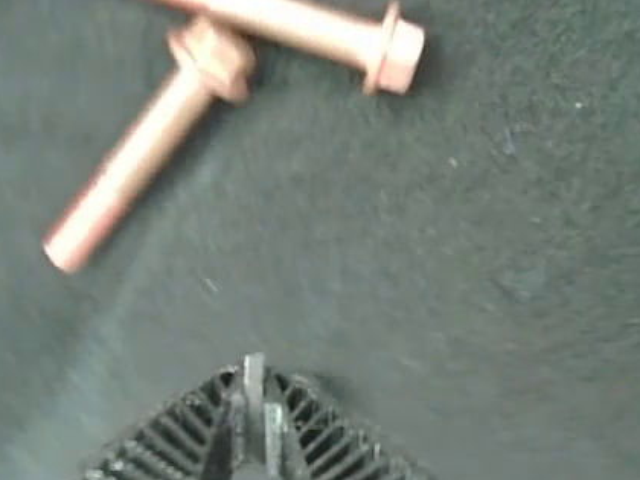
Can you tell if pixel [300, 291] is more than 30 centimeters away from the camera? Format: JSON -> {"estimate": false}
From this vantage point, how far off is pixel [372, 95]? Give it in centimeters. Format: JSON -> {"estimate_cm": 15.9}
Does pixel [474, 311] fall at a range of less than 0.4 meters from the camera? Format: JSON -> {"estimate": true}
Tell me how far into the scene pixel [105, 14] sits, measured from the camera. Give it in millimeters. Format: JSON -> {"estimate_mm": 151}
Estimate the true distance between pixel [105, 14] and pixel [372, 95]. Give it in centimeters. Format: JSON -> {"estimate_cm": 6.0}
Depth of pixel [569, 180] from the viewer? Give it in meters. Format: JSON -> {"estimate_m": 0.170}
